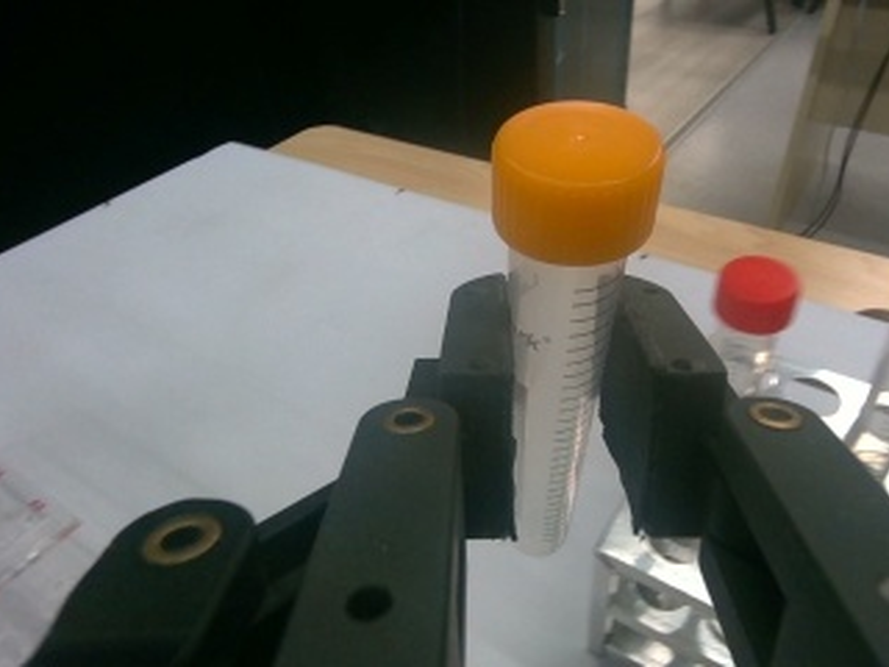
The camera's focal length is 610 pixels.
The red cap at pixel 757,293: how wide? In meters, please. 0.018 metres
dist the orange-capped tube at pixel 576,148 to the red cap at pixel 757,293? In meters, please. 0.105 metres
depth of the red cap at pixel 757,293
In meters, please. 0.154 metres
